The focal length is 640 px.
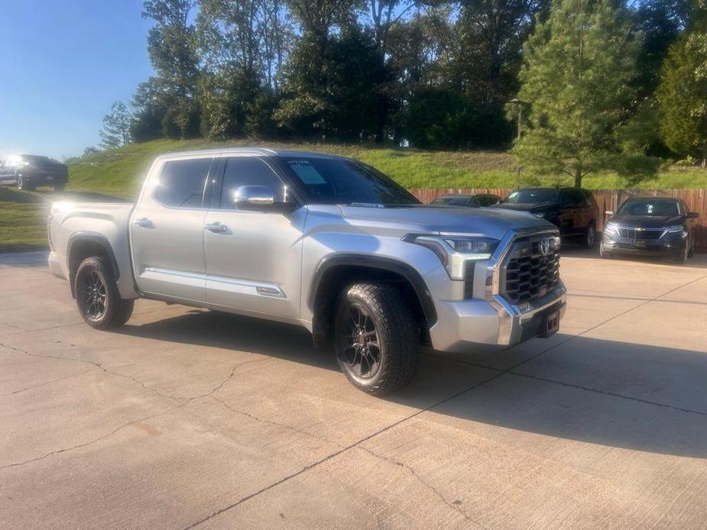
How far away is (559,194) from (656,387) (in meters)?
12.5

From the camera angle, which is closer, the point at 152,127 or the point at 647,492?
the point at 647,492

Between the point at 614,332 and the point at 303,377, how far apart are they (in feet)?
12.3

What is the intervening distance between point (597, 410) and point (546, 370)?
0.96m

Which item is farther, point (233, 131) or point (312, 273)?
point (233, 131)

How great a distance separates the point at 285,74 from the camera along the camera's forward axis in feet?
152

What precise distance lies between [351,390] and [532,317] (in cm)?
154

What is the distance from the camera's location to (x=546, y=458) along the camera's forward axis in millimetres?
3881

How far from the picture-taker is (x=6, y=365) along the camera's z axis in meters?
5.85

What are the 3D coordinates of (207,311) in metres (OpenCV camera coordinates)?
(-1.88, 0.61, 8.18)

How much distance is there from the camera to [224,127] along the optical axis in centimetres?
4850

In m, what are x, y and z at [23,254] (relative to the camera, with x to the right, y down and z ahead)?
(-7.76, -0.24, 14.93)

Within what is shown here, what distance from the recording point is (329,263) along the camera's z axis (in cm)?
490

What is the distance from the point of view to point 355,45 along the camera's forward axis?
4556 centimetres

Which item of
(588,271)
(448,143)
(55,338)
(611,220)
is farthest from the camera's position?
(448,143)

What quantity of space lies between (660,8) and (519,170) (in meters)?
22.8

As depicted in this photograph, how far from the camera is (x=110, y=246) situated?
6.73m

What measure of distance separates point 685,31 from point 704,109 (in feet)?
23.9

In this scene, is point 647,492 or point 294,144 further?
point 294,144

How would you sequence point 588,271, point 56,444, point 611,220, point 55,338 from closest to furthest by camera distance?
point 56,444 → point 55,338 → point 588,271 → point 611,220

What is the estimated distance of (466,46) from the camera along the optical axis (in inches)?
1857

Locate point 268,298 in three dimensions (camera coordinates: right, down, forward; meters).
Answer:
(-0.72, 0.29, 5.37)

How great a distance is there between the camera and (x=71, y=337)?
686cm
